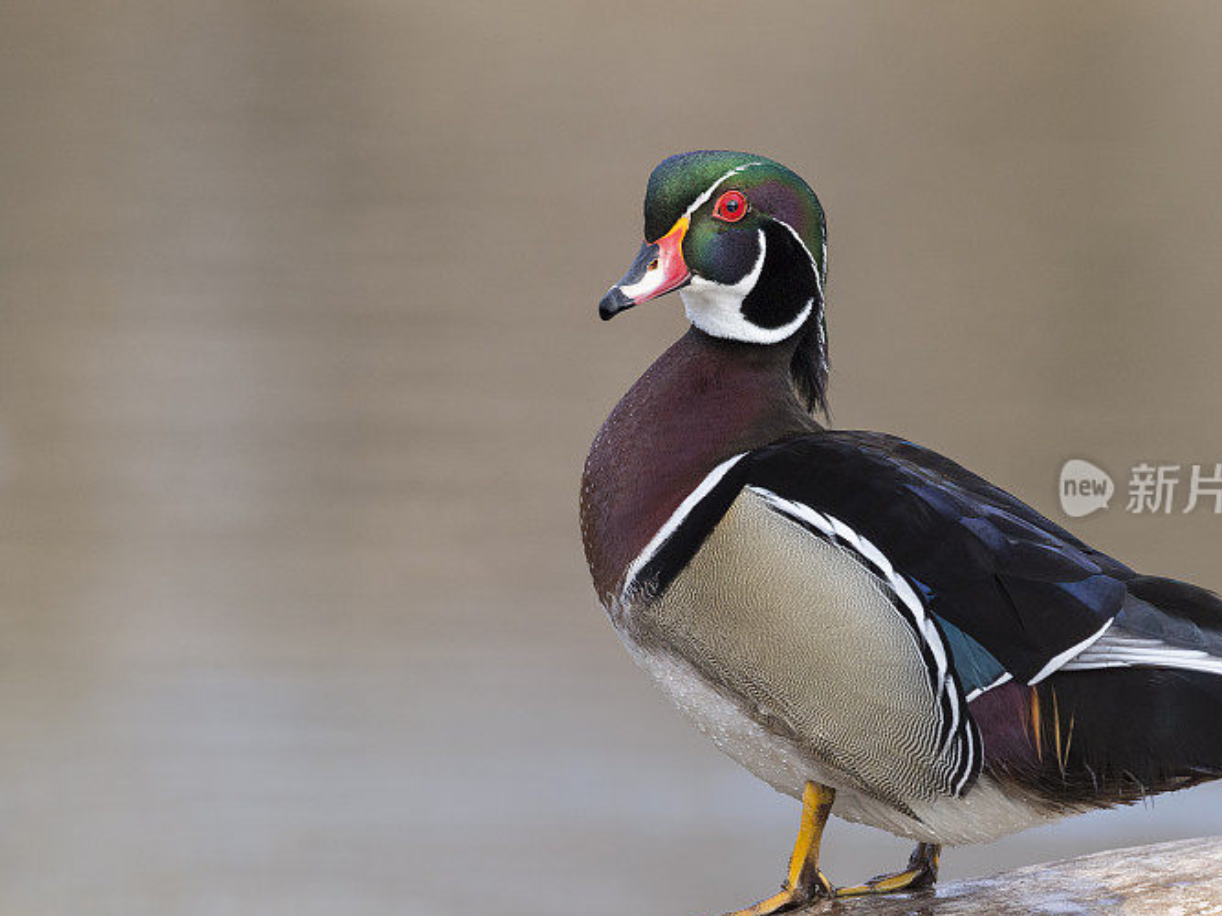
Prompt: Please tell me the depth of the male wood duck seen at <889, 577> as seen from the camera. (in mm) Just the number.
Response: 1034

